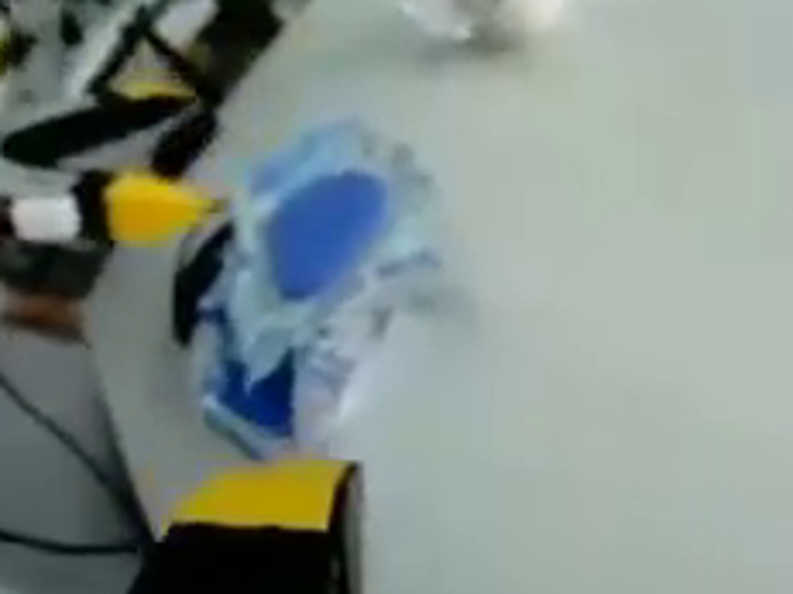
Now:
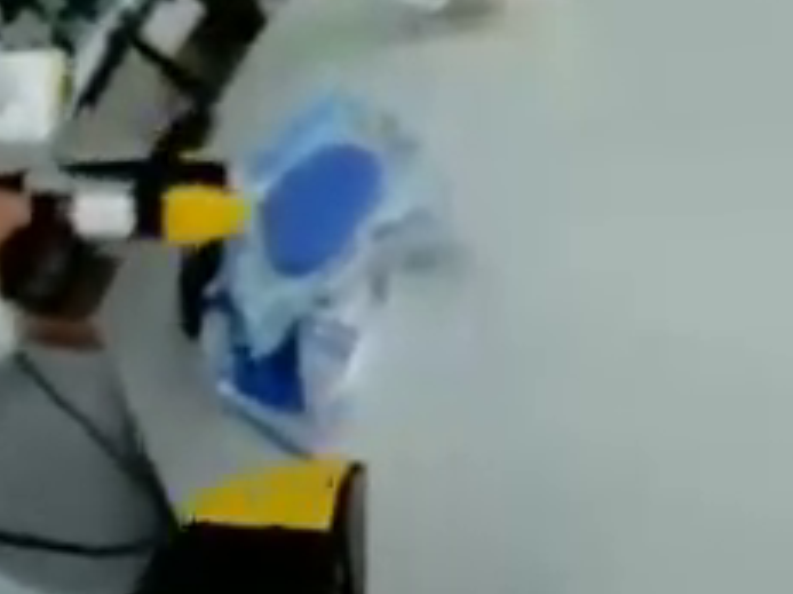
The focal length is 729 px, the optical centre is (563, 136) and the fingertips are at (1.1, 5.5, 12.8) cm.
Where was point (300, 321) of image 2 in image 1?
[297, 350]
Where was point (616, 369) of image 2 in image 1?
[620, 424]
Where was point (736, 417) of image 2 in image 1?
[738, 460]
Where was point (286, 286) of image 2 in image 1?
[284, 310]
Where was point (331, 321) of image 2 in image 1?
[328, 352]
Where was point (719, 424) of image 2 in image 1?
[722, 477]
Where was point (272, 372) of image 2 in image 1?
[264, 395]
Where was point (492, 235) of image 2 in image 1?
[502, 275]
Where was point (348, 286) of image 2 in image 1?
[348, 320]
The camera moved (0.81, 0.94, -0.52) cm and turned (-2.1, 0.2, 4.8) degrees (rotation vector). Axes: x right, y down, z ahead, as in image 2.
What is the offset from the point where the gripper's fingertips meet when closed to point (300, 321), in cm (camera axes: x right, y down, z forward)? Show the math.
Match in image 1: (297, 350)
Lens distortion: too large to triangulate
Depth by eye ≈ 28.5 cm
Right of the camera ≈ -11.1 cm
Down from the camera ≈ 7.8 cm
Offset = (right, down, depth) - fingertips = (-11.1, 7.8, 28.5) - (1.1, 5.5, 12.8) = (-12.2, 2.3, 15.7) cm
Is that point where the fingertips would close? no
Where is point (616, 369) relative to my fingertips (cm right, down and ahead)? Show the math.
Match in image 1: (620, 424)
Lens distortion: too large to triangulate
Depth by eye ≈ 22.9 cm
Right of the camera ≈ 1.7 cm
Down from the camera ≈ 7.6 cm
Offset = (right, down, depth) - fingertips = (1.7, 7.6, 22.9) - (1.1, 5.5, 12.8) = (0.6, 2.1, 10.1) cm
Is that point where the fingertips would close? no
